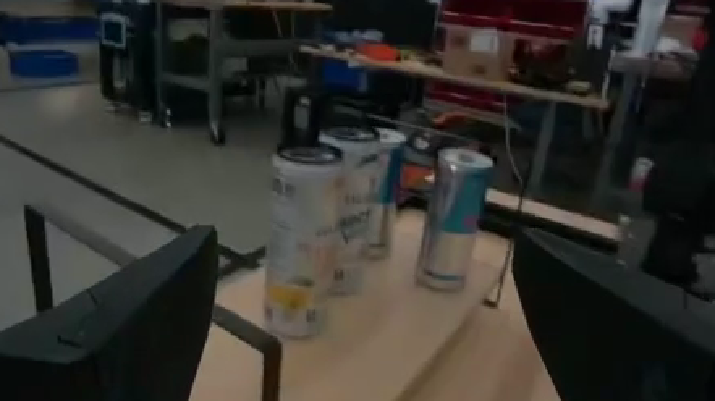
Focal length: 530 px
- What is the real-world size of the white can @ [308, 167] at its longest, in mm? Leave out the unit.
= 159
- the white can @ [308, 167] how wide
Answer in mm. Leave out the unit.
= 54
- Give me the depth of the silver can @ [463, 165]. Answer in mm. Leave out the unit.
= 486
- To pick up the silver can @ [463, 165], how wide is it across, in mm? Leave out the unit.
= 47
